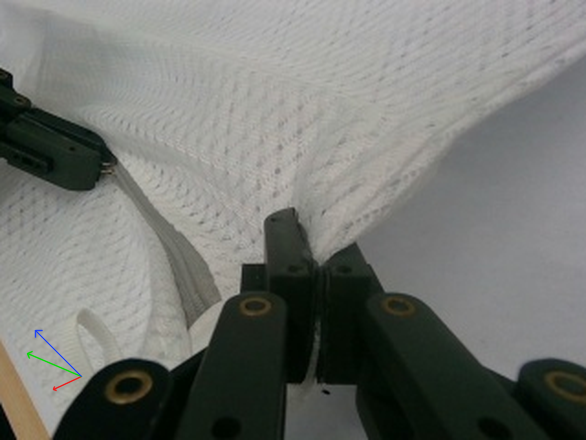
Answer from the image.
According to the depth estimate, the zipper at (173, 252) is 16.0 cm from the camera.
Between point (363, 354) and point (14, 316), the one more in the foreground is point (363, 354).
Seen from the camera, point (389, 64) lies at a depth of 15.6 cm.
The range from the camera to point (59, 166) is 17.9 cm.
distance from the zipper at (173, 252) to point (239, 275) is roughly 4.0 cm
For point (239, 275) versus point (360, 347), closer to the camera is point (360, 347).
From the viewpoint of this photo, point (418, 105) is 13.1 cm away.
